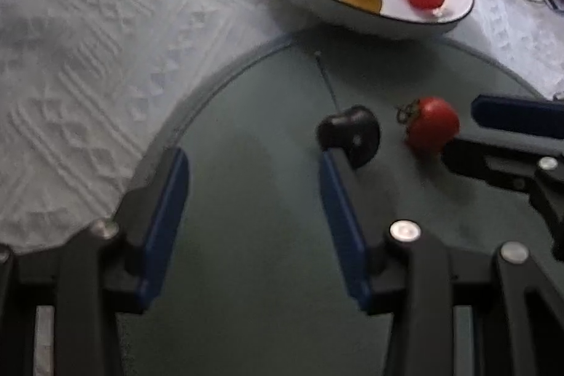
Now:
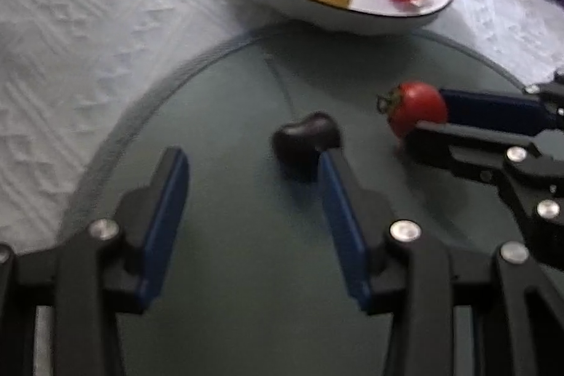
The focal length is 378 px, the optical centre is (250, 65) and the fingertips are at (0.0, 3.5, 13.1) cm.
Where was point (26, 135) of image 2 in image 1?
[81, 123]
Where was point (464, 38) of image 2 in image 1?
[481, 46]
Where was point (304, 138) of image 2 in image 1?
[347, 128]
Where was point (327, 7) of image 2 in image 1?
[361, 12]
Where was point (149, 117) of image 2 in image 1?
[201, 109]
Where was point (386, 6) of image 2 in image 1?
[410, 14]
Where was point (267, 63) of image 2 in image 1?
[315, 59]
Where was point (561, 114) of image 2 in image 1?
out of view
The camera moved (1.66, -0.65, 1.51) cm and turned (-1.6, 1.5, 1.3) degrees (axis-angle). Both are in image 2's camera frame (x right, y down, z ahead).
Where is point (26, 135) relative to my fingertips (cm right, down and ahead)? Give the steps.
Same point in image 1: (81, 123)
Lens distortion: too large to triangulate
Estimated depth ≈ 13.6 cm
Right of the camera ≈ -9.4 cm
Down from the camera ≈ 2.9 cm
Offset = (right, down, depth) - fingertips = (-9.4, 2.9, 13.6) - (0.0, 3.5, 13.1) = (-9.4, -0.6, 0.5) cm
Is that point where the fingertips would close? no
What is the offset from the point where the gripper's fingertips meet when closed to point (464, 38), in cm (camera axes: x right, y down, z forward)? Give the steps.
Same point in image 1: (481, 46)
Lens distortion: too large to triangulate
Estimated depth ≈ 24.0 cm
Right of the camera ≈ 15.4 cm
Down from the camera ≈ -1.9 cm
Offset = (right, down, depth) - fingertips = (15.4, -1.9, 24.0) - (0.0, 3.5, 13.1) = (15.4, -5.4, 10.9) cm
Is that point where the fingertips would close? no
